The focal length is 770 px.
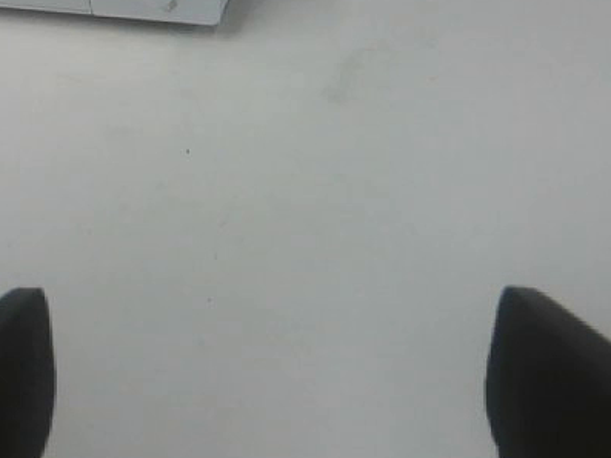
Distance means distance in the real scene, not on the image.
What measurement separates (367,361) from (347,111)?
173 millimetres

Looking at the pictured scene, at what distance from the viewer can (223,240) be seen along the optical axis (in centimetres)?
43.3

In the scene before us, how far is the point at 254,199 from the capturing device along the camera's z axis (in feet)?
1.477

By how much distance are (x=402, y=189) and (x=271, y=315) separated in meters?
0.112

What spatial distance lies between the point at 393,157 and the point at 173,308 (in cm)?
16.2

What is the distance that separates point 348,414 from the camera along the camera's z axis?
37.6cm

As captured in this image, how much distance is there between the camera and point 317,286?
1.365 ft

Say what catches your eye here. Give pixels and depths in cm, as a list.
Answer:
- white table [390,191]: 45.3 cm

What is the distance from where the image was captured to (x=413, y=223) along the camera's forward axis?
0.440 metres

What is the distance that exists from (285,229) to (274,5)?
20.5 centimetres

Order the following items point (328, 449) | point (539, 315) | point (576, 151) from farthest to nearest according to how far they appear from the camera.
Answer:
point (576, 151) → point (328, 449) → point (539, 315)

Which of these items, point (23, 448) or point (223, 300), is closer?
point (23, 448)

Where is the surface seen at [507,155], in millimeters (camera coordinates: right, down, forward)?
(122, -45, 470)

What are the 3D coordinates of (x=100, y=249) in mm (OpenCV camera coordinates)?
(-115, 12, 430)

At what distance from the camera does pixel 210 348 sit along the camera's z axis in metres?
0.396

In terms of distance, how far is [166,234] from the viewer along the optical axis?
435mm

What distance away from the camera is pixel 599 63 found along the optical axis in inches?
20.43

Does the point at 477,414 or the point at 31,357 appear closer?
the point at 31,357
